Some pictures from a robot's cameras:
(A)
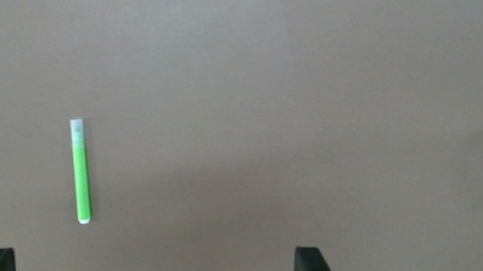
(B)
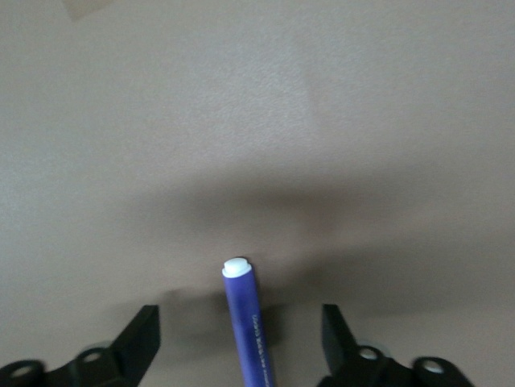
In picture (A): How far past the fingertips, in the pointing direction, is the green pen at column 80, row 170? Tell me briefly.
Around 41.9 centimetres forward.
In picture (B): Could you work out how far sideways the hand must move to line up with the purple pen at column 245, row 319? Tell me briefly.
0.3 centimetres to the right or so.
